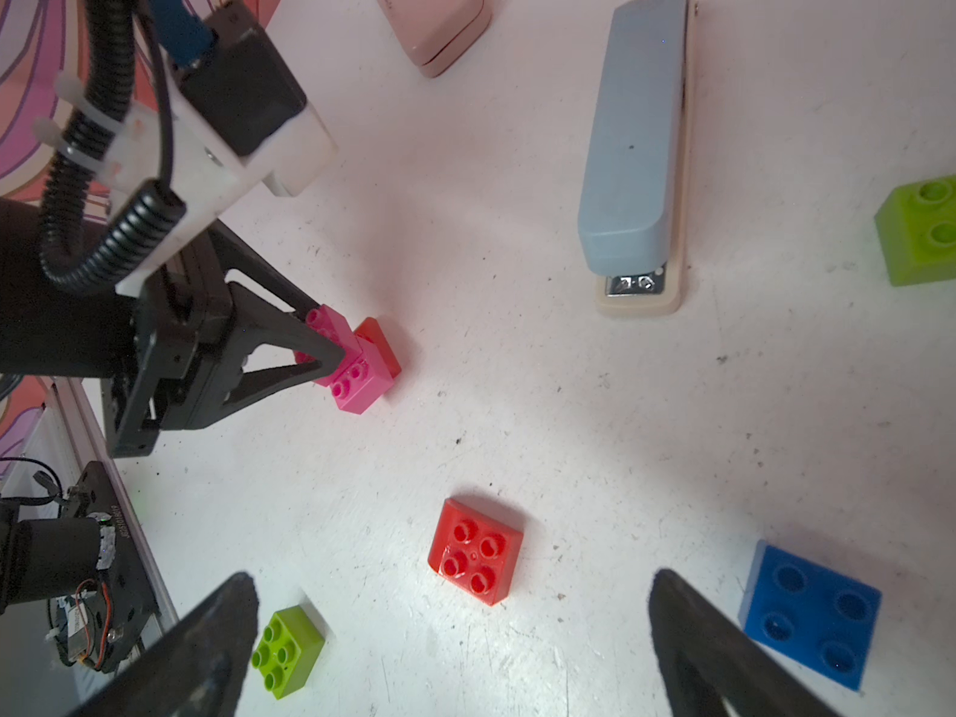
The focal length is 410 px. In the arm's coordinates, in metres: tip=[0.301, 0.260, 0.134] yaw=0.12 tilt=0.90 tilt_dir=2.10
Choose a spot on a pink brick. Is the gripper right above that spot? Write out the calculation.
Pink brick: pixel (364, 381)
Going straight down, the gripper lands at: (574, 554)
Offset right in the image ≈ -0.114 m
Offset up in the image ≈ 0.089 m
Image right, in the arm's axes = (cos(yaw), sin(yaw)) = (cos(0.12), sin(0.12)) = (0.993, 0.120)
Image up, in the arm's axes = (-sin(yaw), cos(yaw)) = (-0.120, 0.993)
Move = offset right × image right + offset up × image up = -0.114 × (0.993, 0.120) + 0.089 × (-0.120, 0.993) = (-0.124, 0.075) m
Target = tip + move = (0.301, 0.260) + (-0.124, 0.075) = (0.177, 0.335) m
Distance to move = √((-0.124)² + 0.075²) = 0.145 m
Lined up (within 0.02 m)? 0.145 ≥ 0.02, so no
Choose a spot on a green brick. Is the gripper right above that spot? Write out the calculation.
Green brick: pixel (291, 643)
Going straight down, the gripper lands at: (574, 554)
Offset right in the image ≈ -0.171 m
Offset up in the image ≈ -0.052 m
Image right, in the arm's axes = (cos(yaw), sin(yaw)) = (cos(0.12), sin(0.12)) = (0.993, 0.120)
Image up, in the arm's axes = (-sin(yaw), cos(yaw)) = (-0.120, 0.993)
Move = offset right × image right + offset up × image up = -0.171 × (0.993, 0.120) + (-0.052) × (-0.120, 0.993) = (-0.164, -0.072) m
Target = tip + move = (0.301, 0.260) + (-0.164, -0.072) = (0.137, 0.188) m
Distance to move = √((-0.164)² + (-0.072)²) = 0.179 m
Lined up (within 0.02 m)? 0.179 ≥ 0.02, so no
